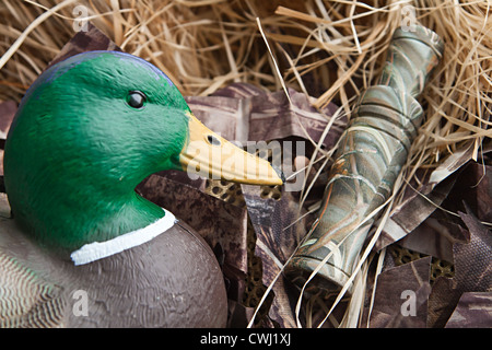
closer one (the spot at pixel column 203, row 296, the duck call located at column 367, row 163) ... spot at pixel column 203, row 296
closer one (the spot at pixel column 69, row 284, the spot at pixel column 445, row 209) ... spot at pixel column 69, row 284
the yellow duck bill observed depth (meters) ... 0.355
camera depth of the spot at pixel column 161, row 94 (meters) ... 0.346
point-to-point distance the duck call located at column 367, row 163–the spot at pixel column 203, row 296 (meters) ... 0.117
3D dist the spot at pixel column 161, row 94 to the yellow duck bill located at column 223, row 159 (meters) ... 0.041
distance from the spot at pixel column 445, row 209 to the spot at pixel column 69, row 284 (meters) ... 0.203
